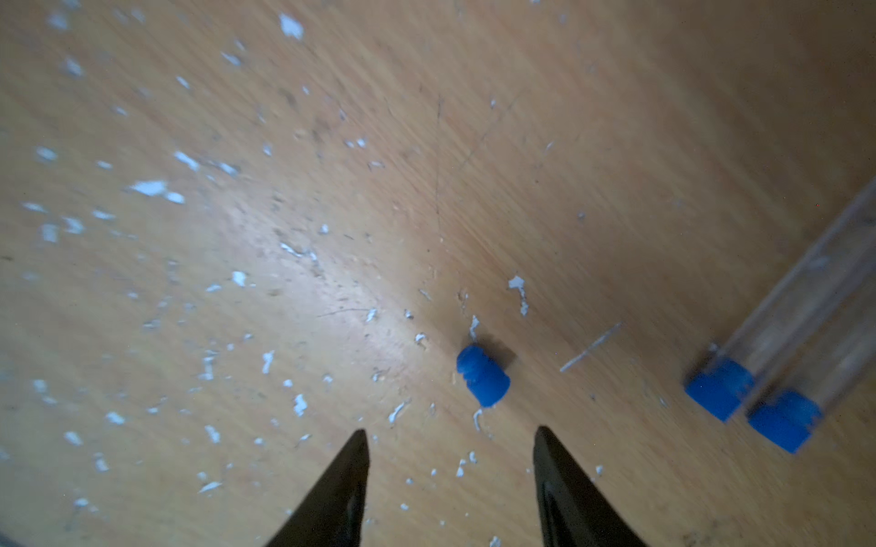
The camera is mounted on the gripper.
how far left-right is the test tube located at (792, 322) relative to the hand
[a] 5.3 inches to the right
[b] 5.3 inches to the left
[a]
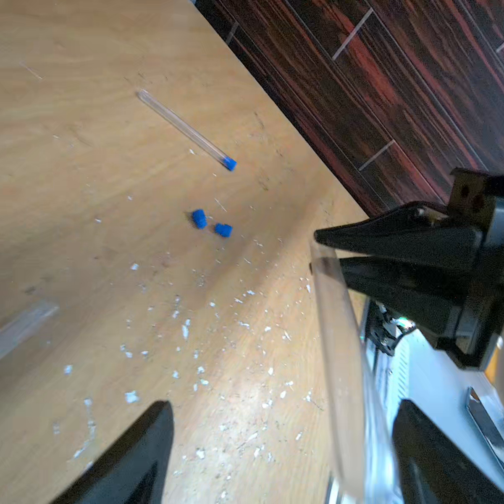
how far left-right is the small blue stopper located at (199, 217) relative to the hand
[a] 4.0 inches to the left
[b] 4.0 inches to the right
[a]
